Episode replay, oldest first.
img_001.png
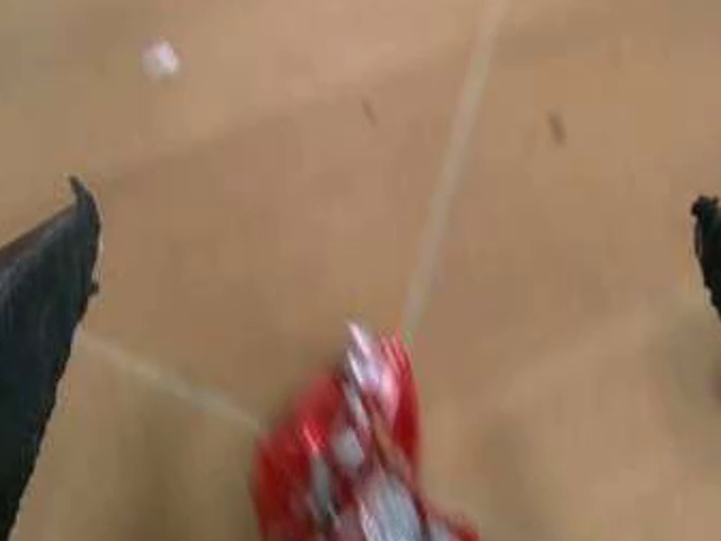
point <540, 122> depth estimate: 0.324 m.
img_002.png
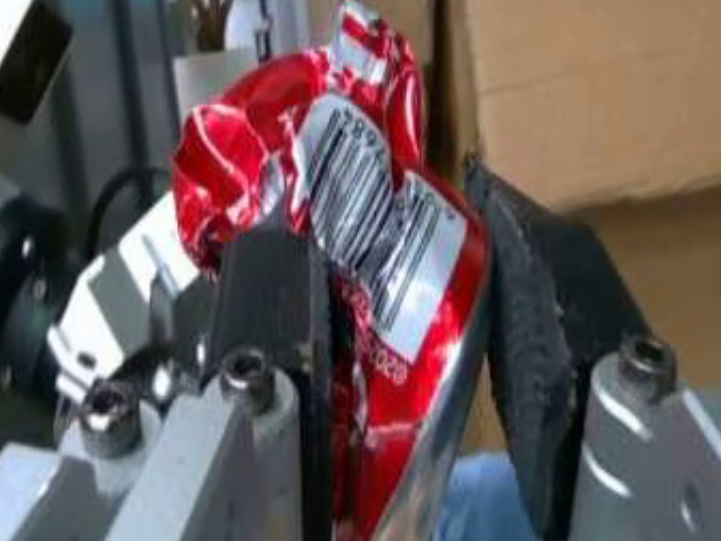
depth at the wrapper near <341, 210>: 0.130 m.
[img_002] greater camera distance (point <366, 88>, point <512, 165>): Point <512, 165>.
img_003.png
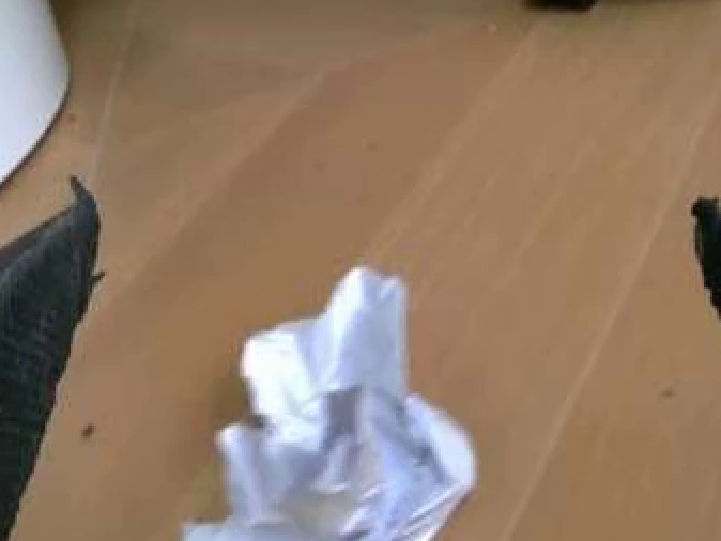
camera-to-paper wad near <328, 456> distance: 0.307 m.
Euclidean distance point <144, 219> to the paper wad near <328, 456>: 0.261 m.
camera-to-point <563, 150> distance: 0.456 m.
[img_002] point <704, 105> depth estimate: 0.502 m.
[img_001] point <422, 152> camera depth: 0.313 m.
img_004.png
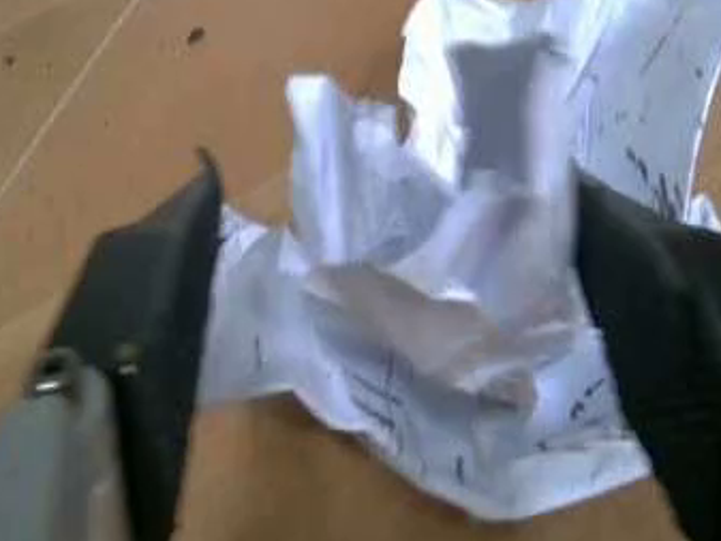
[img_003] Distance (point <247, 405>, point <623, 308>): 0.204 m.
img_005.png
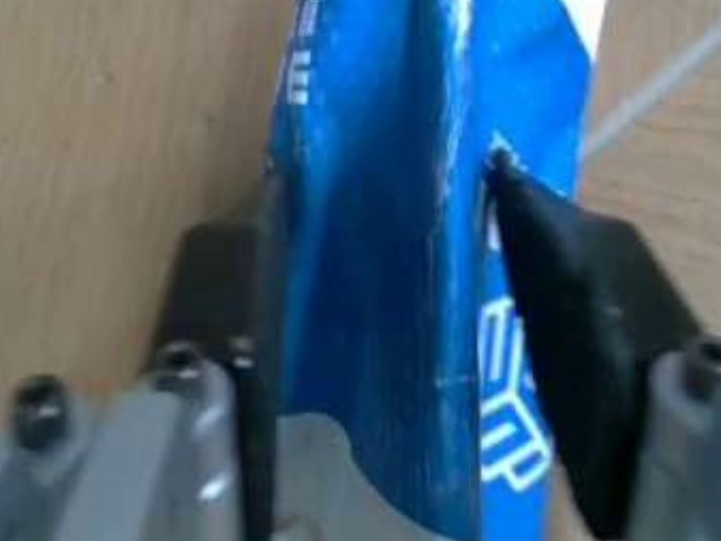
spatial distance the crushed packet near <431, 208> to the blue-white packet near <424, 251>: 0.005 m.
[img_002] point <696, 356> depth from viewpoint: 0.597 m.
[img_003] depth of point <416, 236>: 0.436 m.
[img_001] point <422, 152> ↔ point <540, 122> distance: 0.058 m.
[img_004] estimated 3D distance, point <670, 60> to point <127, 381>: 0.132 m.
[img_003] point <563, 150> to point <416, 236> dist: 0.108 m.
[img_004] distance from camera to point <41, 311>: 0.217 m.
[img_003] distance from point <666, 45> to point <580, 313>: 0.211 m.
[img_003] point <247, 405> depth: 0.384 m.
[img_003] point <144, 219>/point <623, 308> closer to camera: Point <623, 308>.
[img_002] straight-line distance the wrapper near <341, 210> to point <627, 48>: 0.440 m.
